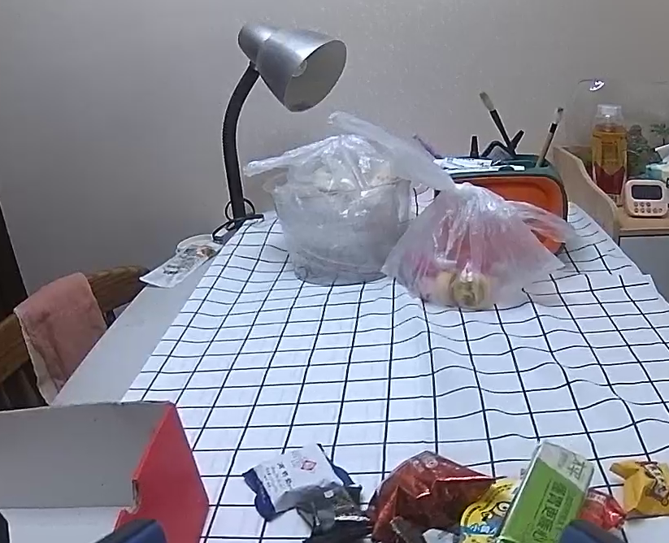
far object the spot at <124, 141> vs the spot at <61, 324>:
the spot at <124, 141>
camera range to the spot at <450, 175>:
82.8 cm
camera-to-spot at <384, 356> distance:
68.0 cm
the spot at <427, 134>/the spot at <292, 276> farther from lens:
the spot at <427, 134>
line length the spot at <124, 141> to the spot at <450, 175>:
74.6 cm
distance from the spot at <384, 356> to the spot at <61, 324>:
59.6 cm
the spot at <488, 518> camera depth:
37.7 cm
